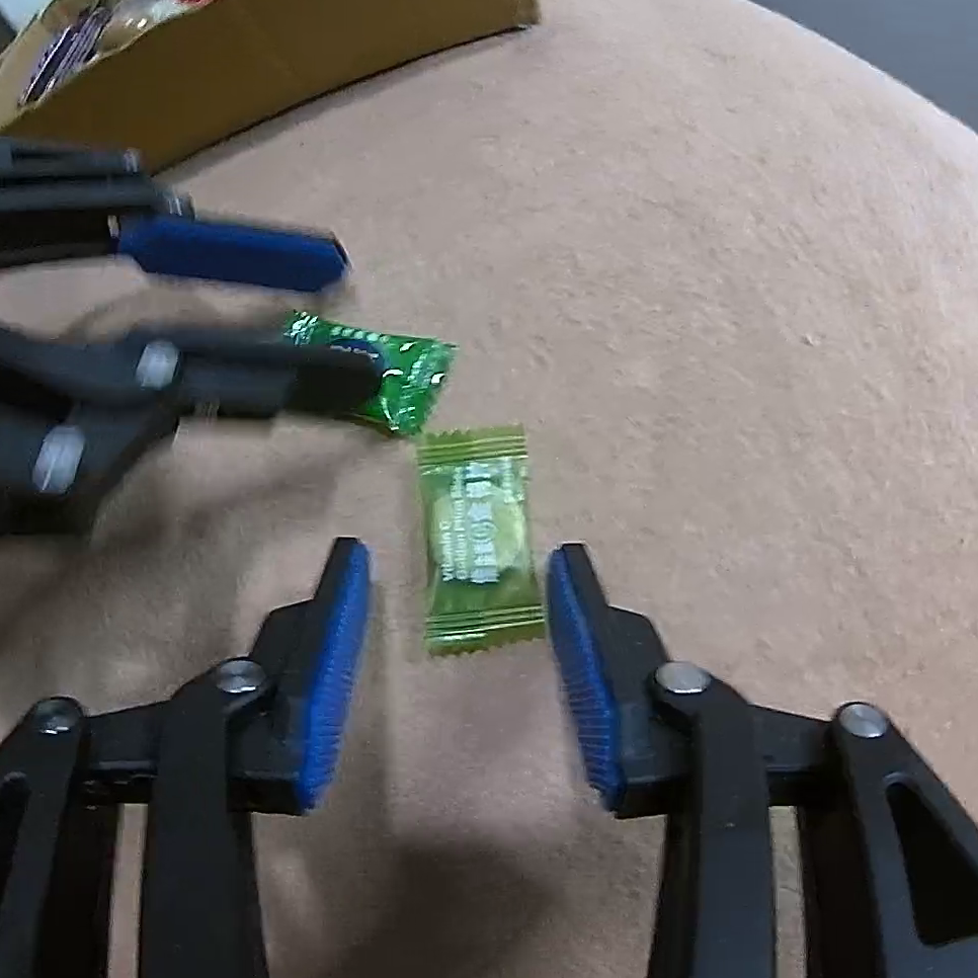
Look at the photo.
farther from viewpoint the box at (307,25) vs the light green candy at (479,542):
box
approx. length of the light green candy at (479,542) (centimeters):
4.9
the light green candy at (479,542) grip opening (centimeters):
2.2
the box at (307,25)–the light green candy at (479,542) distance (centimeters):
18.2
